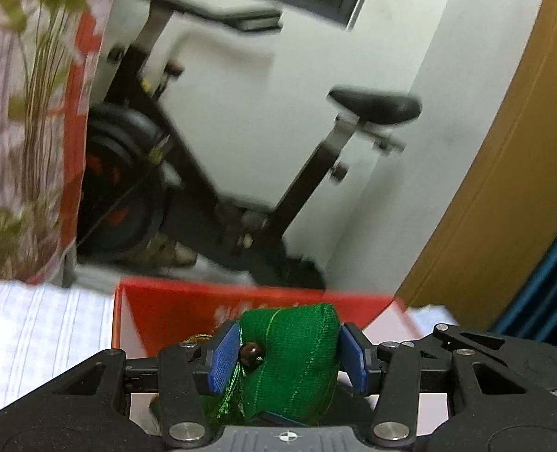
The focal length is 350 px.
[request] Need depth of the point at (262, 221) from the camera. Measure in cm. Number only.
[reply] 81.7
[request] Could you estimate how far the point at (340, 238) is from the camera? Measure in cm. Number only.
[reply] 136.3
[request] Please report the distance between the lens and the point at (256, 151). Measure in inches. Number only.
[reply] 46.8
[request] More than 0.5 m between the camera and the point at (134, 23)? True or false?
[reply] True.
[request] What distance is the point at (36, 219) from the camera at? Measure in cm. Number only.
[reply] 64.0
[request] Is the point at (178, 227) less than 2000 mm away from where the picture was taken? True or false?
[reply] True.
